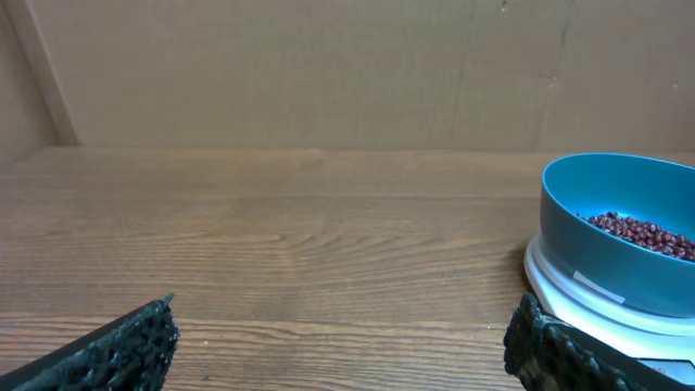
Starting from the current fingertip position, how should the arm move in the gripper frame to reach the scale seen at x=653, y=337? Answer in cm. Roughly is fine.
22 centimetres right, 13 centimetres down, 11 centimetres forward
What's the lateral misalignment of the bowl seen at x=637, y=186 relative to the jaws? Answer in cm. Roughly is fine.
28 centimetres right
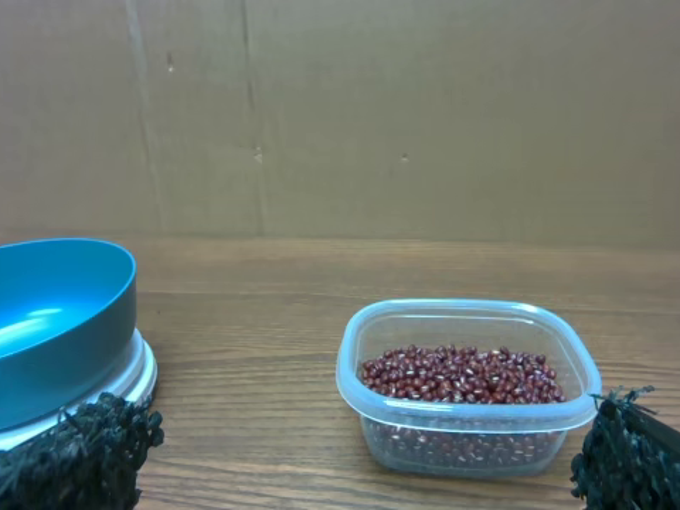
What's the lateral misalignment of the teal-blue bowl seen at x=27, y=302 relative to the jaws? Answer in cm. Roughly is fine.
28 centimetres left
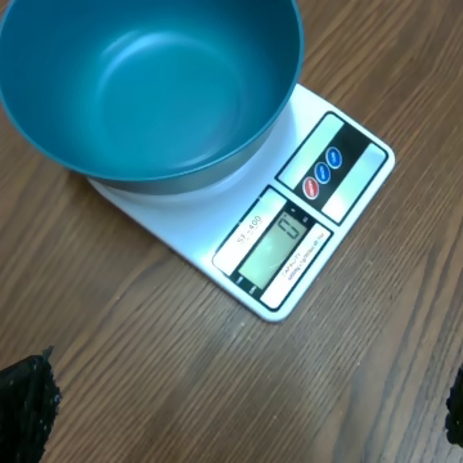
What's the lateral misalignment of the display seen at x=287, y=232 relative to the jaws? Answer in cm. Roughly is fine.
2 centimetres right
